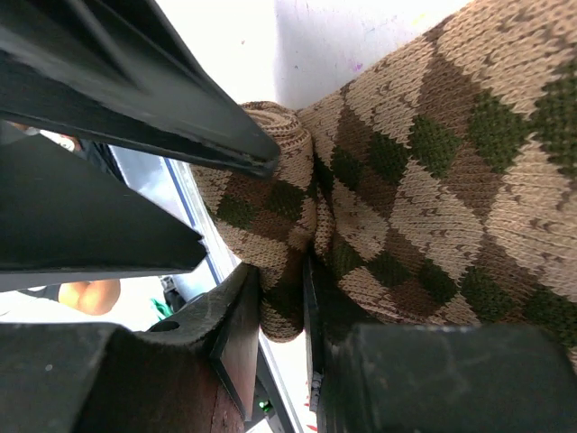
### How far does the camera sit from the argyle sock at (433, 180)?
0.083 m

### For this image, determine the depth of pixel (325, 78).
0.112 m

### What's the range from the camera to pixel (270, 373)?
0.353 m

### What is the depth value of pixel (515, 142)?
0.064 m

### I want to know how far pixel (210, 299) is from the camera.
0.093 m

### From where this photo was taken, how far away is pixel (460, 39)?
0.067 m

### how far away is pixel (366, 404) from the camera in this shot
0.030 m

